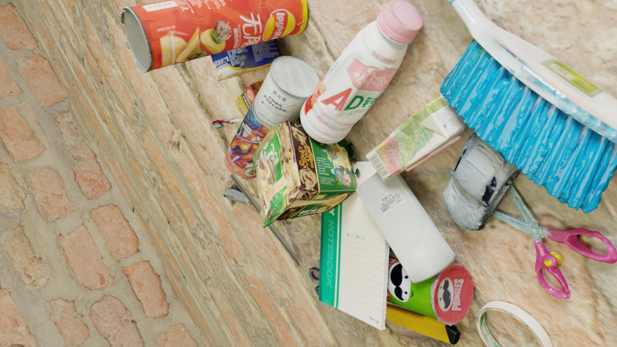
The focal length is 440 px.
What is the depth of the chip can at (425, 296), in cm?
60.6
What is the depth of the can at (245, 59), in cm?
66.3
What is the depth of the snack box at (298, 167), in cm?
60.3
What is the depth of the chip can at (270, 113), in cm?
65.9
